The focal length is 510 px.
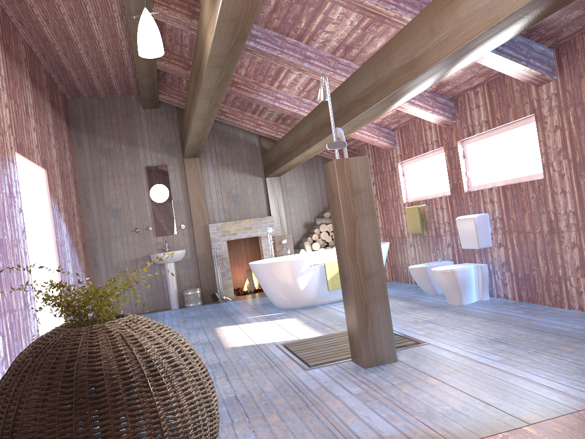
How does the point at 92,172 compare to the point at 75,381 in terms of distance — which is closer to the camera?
the point at 75,381

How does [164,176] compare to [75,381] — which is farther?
[164,176]

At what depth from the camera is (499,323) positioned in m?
4.26

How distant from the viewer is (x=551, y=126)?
171 inches

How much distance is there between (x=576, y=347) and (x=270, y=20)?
12.8 feet

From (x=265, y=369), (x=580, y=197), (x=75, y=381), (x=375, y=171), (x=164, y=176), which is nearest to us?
(x=75, y=381)

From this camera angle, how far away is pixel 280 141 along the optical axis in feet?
24.9

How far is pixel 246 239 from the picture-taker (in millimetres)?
10053

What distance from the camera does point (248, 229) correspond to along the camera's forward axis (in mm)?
8676

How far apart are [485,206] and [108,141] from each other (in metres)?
6.03

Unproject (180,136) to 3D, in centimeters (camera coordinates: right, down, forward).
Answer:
(-191, -141, 862)

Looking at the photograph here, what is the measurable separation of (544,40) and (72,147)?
6.87 m

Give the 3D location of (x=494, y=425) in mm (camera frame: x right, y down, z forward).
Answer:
(941, 959, 2359)

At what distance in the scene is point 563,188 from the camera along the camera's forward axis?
4301 millimetres

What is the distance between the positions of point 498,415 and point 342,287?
1501 millimetres

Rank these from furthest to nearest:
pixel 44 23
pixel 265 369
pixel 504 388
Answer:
pixel 44 23
pixel 265 369
pixel 504 388

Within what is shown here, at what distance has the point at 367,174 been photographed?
142 inches

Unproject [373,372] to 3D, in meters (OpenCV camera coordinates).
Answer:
(0.55, 1.03, 3.42)

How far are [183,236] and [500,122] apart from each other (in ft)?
18.0

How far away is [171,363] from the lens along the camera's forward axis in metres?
2.06

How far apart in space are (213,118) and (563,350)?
432 cm

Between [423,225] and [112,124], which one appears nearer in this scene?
[423,225]

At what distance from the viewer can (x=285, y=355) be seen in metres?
4.23
